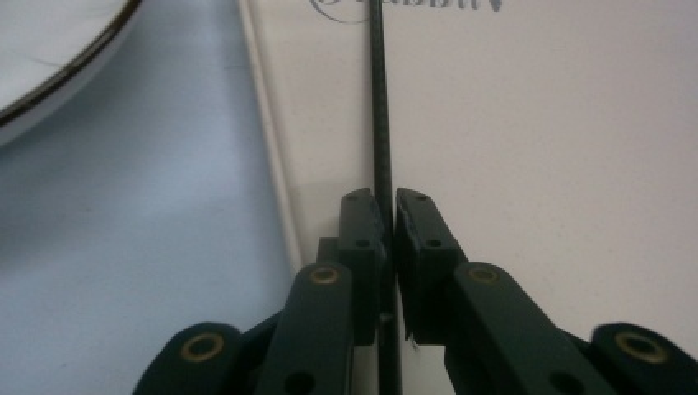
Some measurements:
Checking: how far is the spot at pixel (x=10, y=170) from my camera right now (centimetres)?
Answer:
Estimated at 9.2 centimetres.
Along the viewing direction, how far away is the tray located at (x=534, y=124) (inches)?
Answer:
Estimated at 6.0 inches.
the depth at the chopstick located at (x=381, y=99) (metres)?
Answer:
About 0.130 metres from the camera.
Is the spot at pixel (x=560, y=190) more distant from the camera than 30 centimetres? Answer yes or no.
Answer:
No.
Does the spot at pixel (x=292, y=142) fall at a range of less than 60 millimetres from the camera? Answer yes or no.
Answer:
No.
